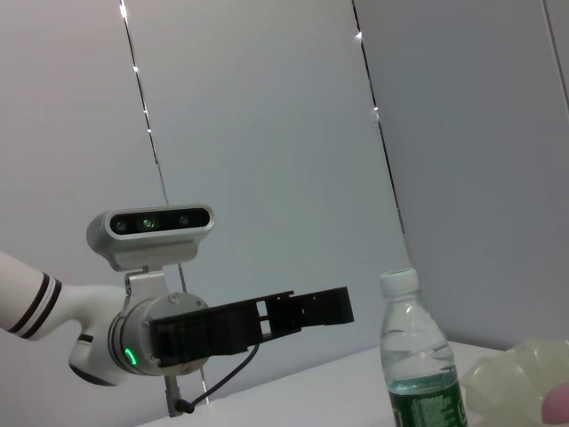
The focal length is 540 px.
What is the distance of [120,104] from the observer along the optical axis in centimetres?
84.0

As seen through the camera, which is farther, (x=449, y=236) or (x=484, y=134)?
(x=449, y=236)

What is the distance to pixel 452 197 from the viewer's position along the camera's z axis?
0.826 meters

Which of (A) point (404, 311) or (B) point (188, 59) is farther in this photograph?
(B) point (188, 59)

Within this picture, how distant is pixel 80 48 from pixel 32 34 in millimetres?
68

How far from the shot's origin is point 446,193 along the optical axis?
0.838 m

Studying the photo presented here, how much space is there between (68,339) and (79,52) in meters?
0.429

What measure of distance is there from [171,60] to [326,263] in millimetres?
423

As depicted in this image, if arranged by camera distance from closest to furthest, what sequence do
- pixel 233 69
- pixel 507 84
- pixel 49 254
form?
pixel 507 84 → pixel 49 254 → pixel 233 69

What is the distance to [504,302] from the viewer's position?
2.520 ft

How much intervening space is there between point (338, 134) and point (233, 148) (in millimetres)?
192

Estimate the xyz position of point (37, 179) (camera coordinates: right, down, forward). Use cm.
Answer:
(-36.9, -5.1, 79.3)

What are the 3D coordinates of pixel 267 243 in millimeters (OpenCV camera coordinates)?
(-39, 48, 897)

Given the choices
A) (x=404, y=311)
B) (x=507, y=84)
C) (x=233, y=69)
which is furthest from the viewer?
(x=233, y=69)

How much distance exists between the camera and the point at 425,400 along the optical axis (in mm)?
429

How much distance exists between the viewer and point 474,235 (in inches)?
31.37

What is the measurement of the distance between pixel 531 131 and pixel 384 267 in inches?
15.00

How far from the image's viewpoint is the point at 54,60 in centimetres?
81.4

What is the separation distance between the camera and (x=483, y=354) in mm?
778

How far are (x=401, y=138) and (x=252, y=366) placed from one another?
45.5cm

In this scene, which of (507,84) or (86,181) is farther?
(86,181)

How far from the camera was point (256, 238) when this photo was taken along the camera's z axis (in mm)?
892

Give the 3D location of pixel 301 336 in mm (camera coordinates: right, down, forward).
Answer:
(19, 205, 904)
